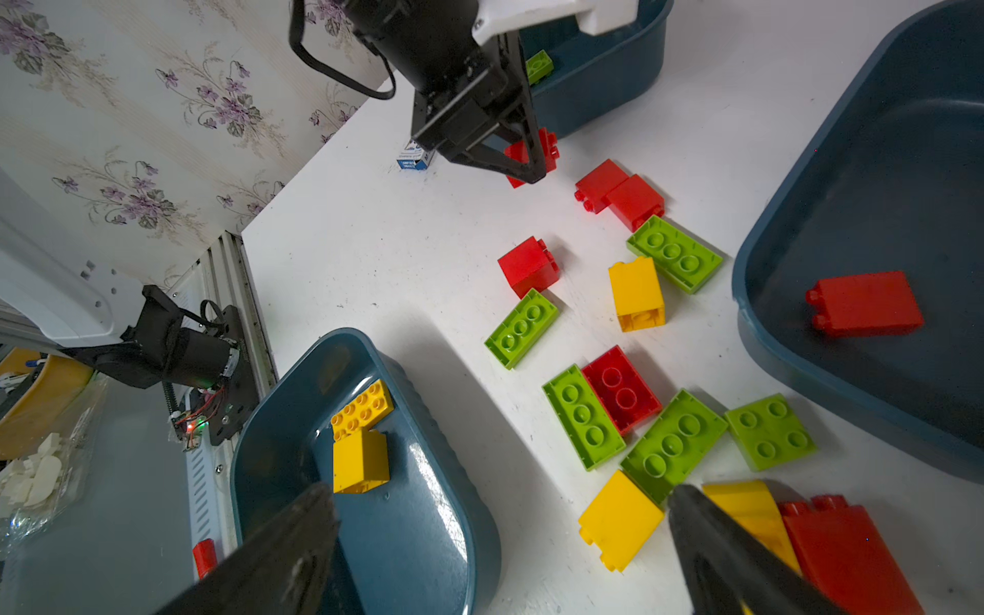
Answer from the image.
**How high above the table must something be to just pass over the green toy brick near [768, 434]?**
0.024 meters

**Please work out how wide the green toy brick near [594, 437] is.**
0.032 meters

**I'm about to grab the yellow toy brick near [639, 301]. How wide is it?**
0.032 meters

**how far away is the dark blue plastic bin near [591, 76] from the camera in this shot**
0.317 meters

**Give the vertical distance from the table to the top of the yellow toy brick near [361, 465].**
0.035 meters

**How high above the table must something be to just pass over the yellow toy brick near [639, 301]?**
0.031 meters

